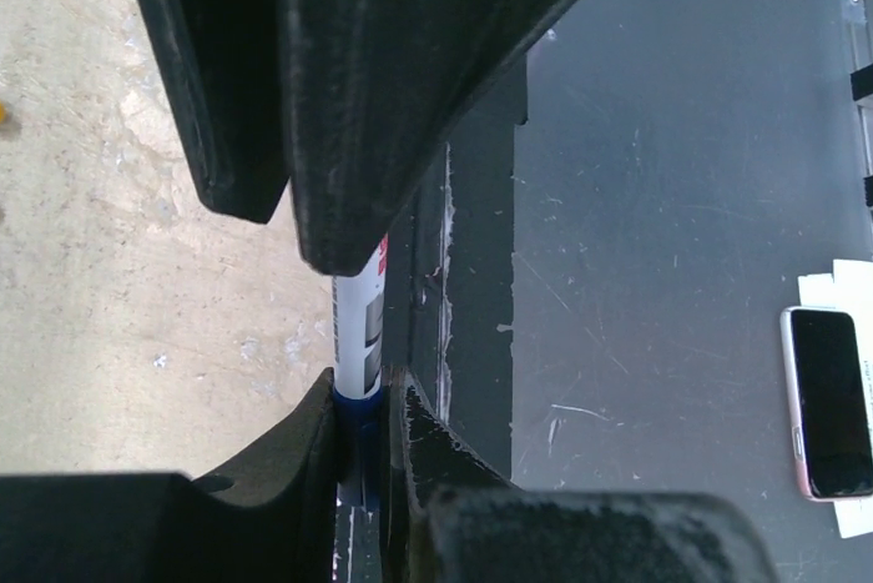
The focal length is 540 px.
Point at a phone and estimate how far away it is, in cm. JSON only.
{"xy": [831, 402], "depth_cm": 43.5}
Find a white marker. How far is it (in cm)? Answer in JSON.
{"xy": [359, 327], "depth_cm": 10.0}
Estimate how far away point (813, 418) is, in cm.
42.4
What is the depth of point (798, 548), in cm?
40.7
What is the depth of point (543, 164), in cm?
37.8
